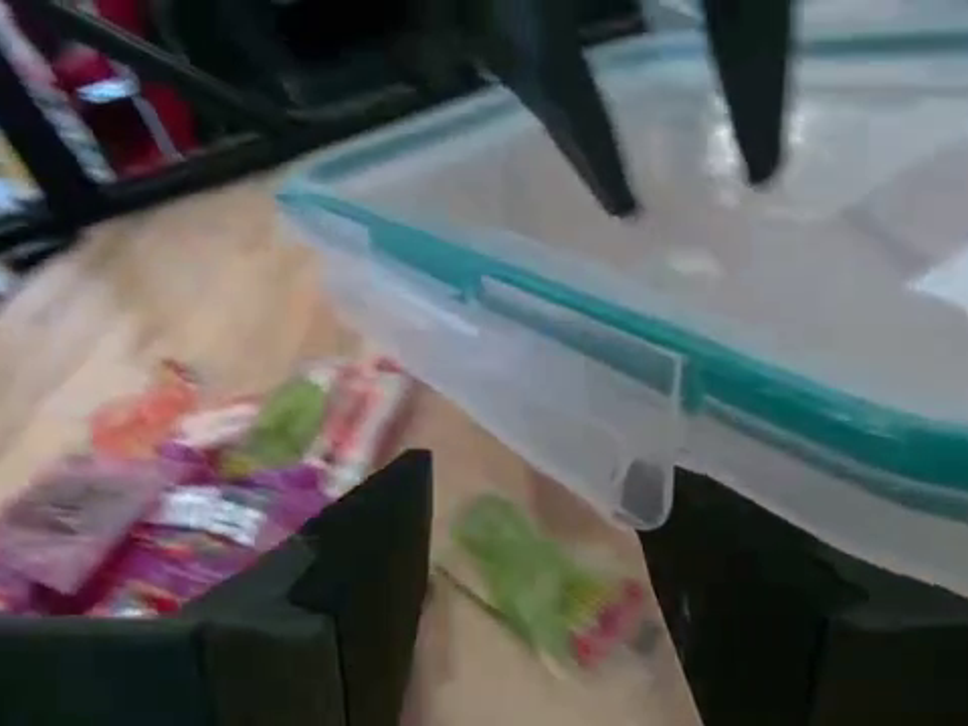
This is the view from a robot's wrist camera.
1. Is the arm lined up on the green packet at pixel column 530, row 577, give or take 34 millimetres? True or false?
false
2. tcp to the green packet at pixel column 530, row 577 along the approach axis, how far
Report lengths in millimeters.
48
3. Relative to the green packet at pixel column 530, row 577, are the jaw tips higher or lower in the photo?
higher
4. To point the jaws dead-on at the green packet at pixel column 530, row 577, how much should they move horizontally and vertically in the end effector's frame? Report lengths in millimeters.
right: 3; down: 59
